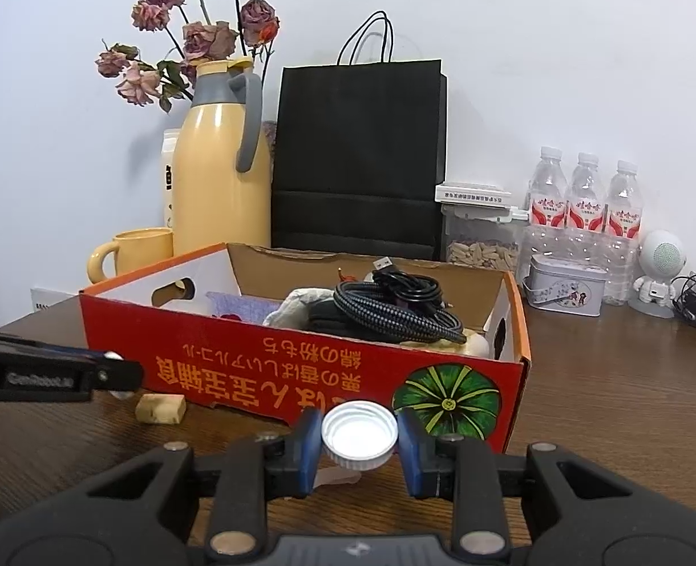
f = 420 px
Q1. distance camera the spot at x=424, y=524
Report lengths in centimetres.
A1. 18.1 centimetres.

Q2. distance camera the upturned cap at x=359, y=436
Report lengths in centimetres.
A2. 12.1 centimetres.

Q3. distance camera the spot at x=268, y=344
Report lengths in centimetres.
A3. 24.3 centimetres.

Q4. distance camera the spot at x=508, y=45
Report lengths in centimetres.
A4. 58.2 centimetres.

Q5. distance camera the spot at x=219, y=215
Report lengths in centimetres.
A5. 52.1 centimetres.

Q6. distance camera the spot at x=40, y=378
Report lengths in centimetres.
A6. 13.3 centimetres.

